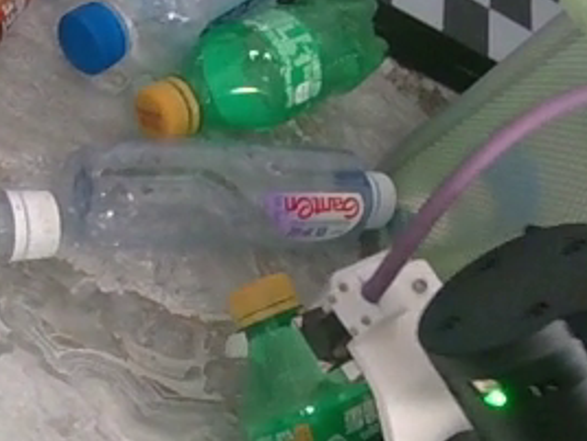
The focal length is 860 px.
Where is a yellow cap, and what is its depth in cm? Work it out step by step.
Pixel: (169, 110)
Edge pixels: (137, 117), (197, 102)
Span in the image = sqrt((197 - 137)^2 + (117 - 102)^2) = 62 px
Physical span: about 3.1 cm
Distance = focal length * physical span / span in the image = 860 * 3.1 / 62 = 43.0 cm
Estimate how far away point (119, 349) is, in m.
0.415
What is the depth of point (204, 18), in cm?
43.9
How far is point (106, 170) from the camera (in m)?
0.387
